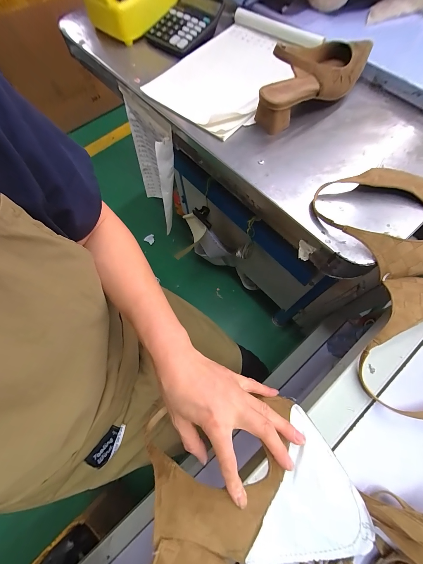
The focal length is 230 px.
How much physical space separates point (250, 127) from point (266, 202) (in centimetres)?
16.0

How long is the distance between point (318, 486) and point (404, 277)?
270 mm

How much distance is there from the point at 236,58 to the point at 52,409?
75.8 cm

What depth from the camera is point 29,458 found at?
0.21m

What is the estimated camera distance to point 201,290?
1.14 m

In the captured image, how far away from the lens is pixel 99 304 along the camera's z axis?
0.927 feet

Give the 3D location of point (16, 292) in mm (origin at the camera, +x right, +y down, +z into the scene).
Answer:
(-146, 8, 174)

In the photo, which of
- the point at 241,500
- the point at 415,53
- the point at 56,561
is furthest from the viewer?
the point at 56,561

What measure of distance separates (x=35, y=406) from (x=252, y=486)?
22.3 cm

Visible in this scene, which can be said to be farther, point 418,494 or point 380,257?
point 380,257

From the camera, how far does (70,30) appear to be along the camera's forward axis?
0.57 m

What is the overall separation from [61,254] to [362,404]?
34.7cm

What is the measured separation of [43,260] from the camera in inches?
7.49

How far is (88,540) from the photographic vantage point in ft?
2.33

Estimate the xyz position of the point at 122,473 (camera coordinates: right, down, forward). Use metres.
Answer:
(-0.154, 0.329, 0.401)

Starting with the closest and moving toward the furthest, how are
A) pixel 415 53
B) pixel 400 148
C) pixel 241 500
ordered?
pixel 241 500, pixel 400 148, pixel 415 53

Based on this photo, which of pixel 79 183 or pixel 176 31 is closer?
pixel 79 183

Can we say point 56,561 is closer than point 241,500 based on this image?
No

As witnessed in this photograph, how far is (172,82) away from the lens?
2.722 ft

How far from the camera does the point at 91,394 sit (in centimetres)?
27.9

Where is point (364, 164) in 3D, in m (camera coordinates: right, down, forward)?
(0.234, -0.179, 0.361)

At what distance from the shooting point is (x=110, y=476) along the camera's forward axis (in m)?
0.39

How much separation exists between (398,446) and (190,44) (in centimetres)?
75.6
